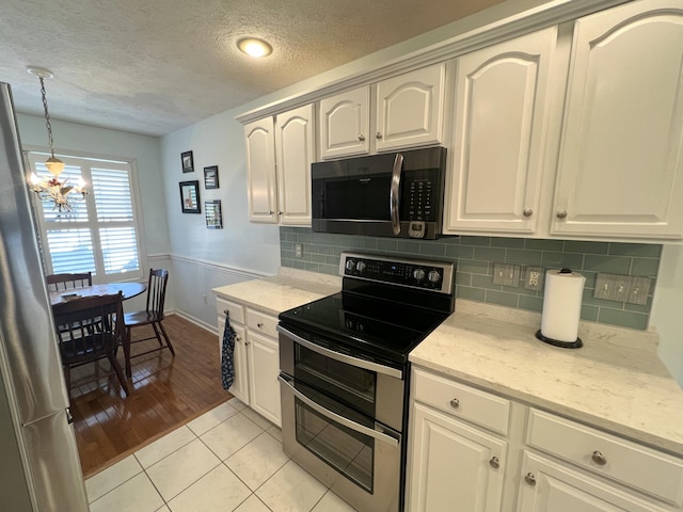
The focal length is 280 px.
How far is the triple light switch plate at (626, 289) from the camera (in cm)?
120.6
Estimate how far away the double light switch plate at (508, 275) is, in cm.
145.6
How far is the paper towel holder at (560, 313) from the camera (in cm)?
122.0
